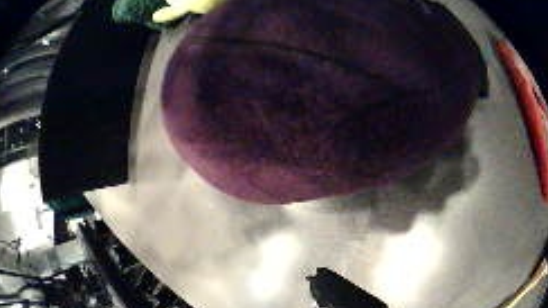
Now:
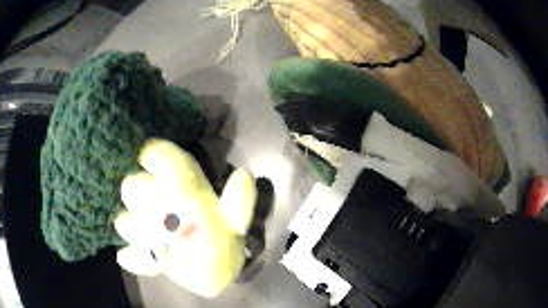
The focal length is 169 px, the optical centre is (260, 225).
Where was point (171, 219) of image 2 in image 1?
moved
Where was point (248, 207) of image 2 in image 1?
moved
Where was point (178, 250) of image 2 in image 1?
moved
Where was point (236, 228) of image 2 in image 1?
out of view
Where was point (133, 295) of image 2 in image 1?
[138, 94]
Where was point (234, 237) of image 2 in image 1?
out of view
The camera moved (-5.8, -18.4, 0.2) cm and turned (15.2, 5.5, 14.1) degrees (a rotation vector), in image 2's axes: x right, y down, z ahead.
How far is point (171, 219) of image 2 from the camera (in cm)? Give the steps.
Match in image 1: it moved, so can't triangulate
Depth ≈ 7.3 cm
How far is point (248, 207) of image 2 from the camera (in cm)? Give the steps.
Match in image 1: it moved, so can't triangulate
Depth ≈ 8.4 cm
